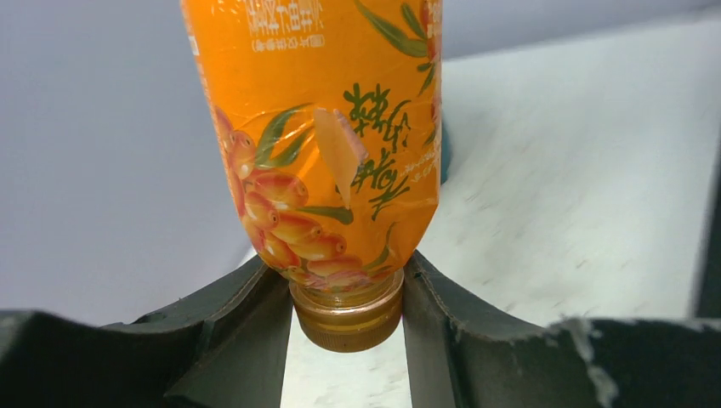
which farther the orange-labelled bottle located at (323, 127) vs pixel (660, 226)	Pixel (660, 226)
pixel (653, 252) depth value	390 mm
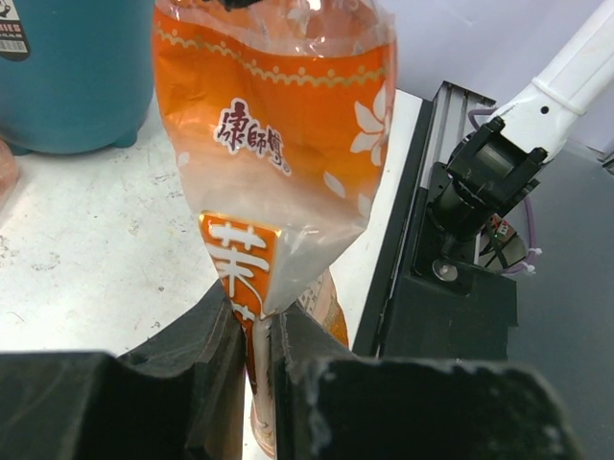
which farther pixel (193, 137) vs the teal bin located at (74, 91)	The teal bin located at (74, 91)
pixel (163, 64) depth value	85 mm
